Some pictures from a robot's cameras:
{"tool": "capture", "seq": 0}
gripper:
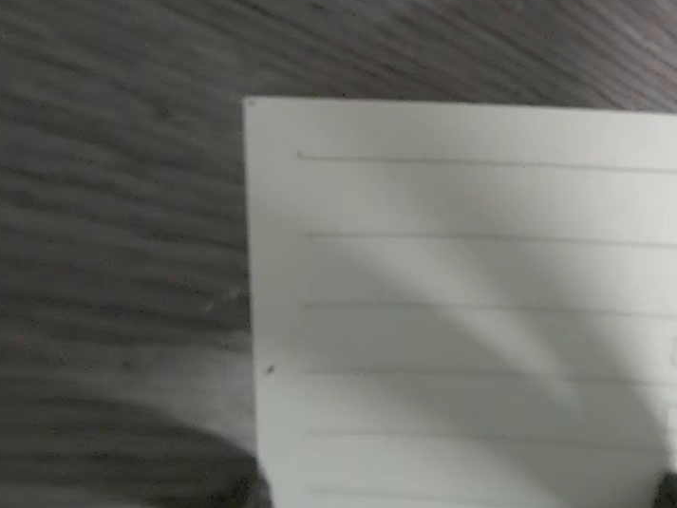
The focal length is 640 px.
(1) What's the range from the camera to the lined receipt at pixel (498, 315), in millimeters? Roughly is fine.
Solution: 90 millimetres
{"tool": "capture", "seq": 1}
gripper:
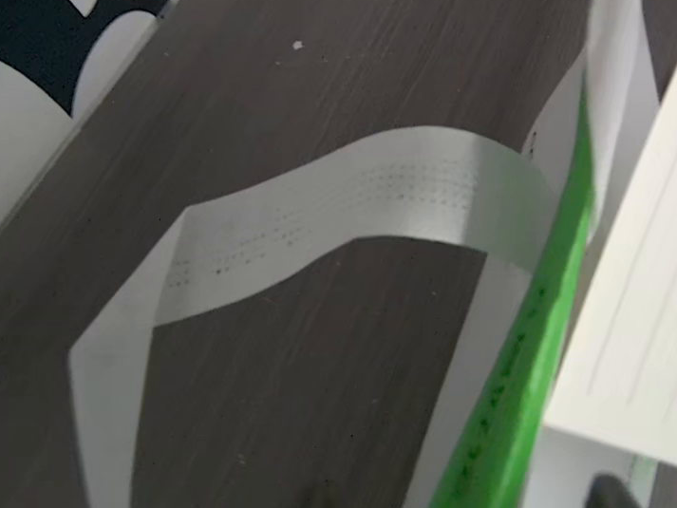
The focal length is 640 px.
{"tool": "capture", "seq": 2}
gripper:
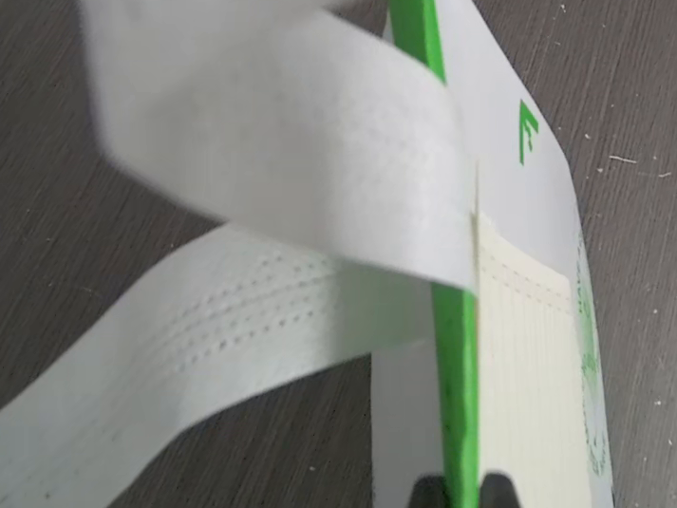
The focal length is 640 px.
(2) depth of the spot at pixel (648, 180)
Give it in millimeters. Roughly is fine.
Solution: 352 millimetres
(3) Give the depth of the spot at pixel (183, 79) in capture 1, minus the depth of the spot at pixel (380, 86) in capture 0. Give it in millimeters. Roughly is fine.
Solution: 397 millimetres
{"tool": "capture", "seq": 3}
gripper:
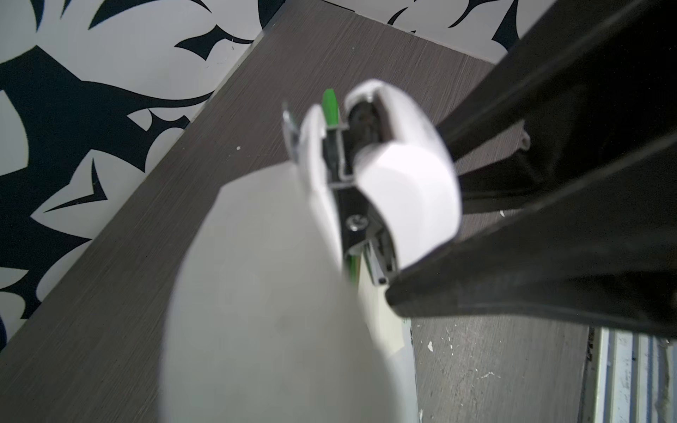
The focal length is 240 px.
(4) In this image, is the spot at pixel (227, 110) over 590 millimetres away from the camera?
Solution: no
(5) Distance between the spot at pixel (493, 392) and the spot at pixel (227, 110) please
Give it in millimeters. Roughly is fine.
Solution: 588 millimetres
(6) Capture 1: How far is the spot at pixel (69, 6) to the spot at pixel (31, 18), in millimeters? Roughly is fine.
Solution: 28 millimetres
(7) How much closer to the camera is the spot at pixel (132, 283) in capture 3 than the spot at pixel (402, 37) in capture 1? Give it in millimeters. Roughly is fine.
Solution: 111 millimetres
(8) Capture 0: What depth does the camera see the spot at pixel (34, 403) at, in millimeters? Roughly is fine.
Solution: 78 millimetres
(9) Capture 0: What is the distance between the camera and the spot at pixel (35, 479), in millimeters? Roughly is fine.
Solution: 82 millimetres
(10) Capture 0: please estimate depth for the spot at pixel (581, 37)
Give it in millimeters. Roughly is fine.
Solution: 87 millimetres
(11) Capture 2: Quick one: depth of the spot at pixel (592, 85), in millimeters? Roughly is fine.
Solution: 368 millimetres
